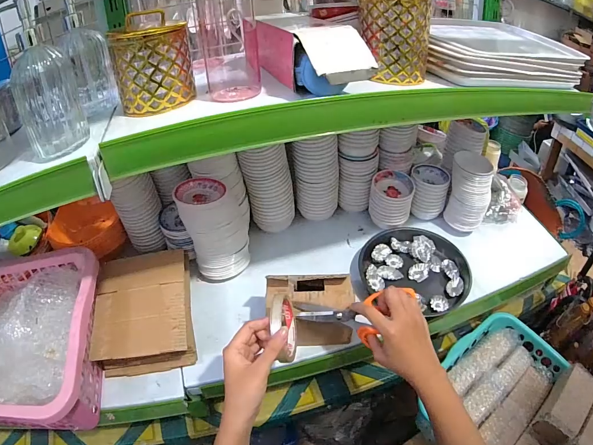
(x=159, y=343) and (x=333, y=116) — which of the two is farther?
(x=159, y=343)

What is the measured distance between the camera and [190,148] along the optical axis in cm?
35.8

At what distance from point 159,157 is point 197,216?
224 millimetres

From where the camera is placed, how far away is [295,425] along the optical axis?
2.509 feet

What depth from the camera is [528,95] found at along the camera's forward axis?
435mm

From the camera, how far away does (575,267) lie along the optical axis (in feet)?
2.756

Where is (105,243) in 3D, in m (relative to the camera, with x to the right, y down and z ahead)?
(-0.374, 0.040, 0.611)

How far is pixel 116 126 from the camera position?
0.363 metres

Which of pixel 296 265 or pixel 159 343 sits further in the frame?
pixel 296 265

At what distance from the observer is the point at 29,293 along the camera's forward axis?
1.348 ft

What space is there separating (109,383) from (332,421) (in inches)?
22.21

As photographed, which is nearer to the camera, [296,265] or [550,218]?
[296,265]

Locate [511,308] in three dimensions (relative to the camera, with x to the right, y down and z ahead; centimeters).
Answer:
(52.7, 20.3, 71.5)

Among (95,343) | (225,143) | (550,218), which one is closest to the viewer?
(225,143)

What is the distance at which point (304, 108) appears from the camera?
1.241ft

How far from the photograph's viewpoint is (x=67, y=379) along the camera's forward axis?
13.40 inches

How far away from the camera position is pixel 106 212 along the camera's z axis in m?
0.712

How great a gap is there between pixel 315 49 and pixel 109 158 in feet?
0.810

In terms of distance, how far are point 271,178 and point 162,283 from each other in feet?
0.894

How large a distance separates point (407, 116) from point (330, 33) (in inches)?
5.38

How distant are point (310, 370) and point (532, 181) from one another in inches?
43.98

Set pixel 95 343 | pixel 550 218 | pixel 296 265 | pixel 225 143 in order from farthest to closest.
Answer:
1. pixel 550 218
2. pixel 296 265
3. pixel 95 343
4. pixel 225 143

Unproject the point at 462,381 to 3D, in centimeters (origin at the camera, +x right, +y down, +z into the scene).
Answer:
(31.6, 29.5, 55.4)
